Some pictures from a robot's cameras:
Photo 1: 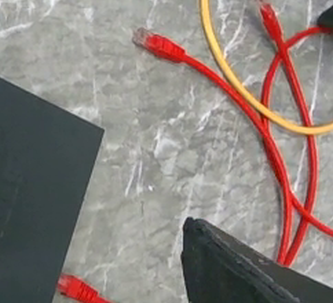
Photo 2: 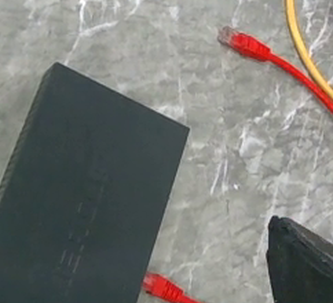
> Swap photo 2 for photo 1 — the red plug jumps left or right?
Left
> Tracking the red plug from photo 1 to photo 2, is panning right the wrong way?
No
